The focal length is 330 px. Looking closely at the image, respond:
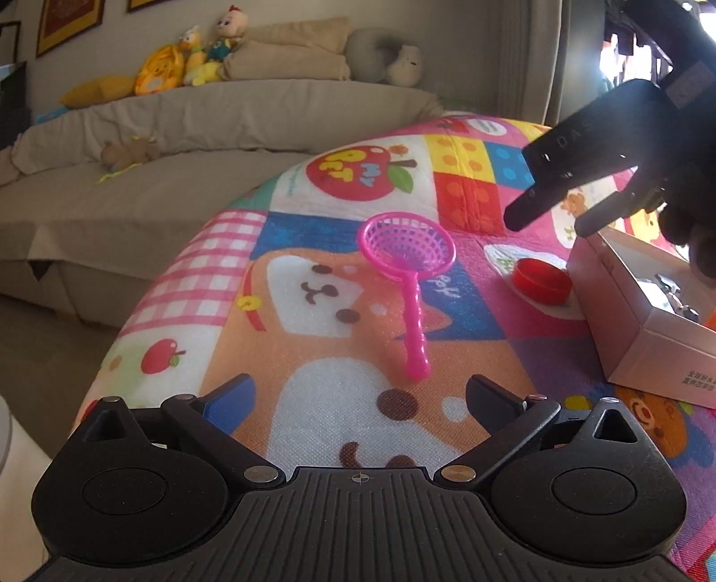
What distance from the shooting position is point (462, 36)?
1.020 meters

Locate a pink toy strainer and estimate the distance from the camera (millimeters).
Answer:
(405, 251), 301 millimeters

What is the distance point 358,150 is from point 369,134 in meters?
0.706

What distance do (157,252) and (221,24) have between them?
1078mm

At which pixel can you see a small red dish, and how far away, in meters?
(542, 282), 0.291 meters

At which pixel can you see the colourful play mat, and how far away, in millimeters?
(313,314), 233 millimeters

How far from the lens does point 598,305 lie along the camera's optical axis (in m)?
0.240

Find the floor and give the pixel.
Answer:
[45,349]

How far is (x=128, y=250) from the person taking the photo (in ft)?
2.139

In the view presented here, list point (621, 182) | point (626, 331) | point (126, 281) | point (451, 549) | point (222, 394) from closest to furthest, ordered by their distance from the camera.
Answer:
point (451, 549), point (222, 394), point (626, 331), point (621, 182), point (126, 281)

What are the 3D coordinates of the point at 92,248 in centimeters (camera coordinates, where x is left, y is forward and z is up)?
(68.9, 65.8, 12.0)

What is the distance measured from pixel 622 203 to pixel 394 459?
0.216m

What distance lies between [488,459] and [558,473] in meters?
0.017

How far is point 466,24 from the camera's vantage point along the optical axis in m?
0.987

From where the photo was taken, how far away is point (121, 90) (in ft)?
3.358

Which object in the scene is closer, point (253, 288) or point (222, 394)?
point (222, 394)

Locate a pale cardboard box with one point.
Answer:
(649,340)

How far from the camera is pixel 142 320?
21.5 cm

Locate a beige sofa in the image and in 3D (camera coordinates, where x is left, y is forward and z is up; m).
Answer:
(179,134), at (0.705, 1.070, 0.630)

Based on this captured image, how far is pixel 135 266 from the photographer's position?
674 millimetres

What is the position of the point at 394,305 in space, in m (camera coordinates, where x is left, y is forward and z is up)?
(-0.027, 0.254, -0.008)

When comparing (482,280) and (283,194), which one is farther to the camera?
(283,194)

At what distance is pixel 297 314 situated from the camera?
9.06 inches
